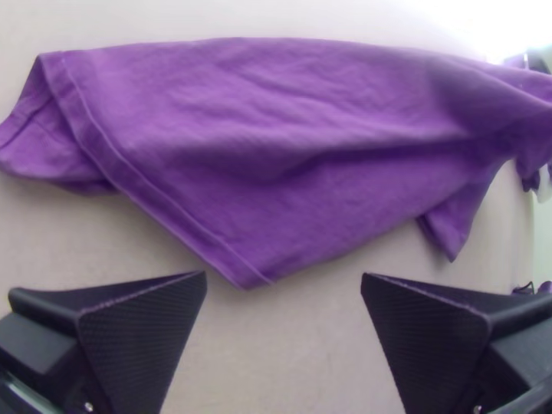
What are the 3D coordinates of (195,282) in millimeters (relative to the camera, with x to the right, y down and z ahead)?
(-31, 29, 96)

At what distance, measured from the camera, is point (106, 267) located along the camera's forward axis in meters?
0.142

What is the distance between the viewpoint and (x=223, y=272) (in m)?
0.148

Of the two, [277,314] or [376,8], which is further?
[376,8]

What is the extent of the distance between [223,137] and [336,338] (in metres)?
0.182

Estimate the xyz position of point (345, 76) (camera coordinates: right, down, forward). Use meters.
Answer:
(0.052, -0.100, 0.179)

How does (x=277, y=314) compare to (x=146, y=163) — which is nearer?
(x=146, y=163)

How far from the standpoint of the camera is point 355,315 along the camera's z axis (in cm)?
21.2

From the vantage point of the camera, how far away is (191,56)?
0.155 m

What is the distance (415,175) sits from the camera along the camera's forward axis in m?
0.208

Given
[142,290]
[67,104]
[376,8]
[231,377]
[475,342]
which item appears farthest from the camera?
[376,8]

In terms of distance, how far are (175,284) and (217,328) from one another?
0.106 metres

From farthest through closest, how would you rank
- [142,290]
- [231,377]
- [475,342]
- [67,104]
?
[231,377] > [67,104] > [142,290] > [475,342]

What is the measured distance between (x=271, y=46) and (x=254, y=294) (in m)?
0.180

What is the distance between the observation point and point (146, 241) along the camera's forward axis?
0.503 feet

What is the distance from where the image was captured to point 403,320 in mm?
73

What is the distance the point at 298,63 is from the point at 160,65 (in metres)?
0.097

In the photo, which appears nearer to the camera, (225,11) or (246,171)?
(246,171)

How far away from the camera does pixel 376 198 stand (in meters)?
0.187

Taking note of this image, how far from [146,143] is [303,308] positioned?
0.159 meters

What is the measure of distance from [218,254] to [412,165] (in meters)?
0.173

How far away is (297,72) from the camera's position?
6.70 inches

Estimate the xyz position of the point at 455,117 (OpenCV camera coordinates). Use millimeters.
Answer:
(179, -90, 209)
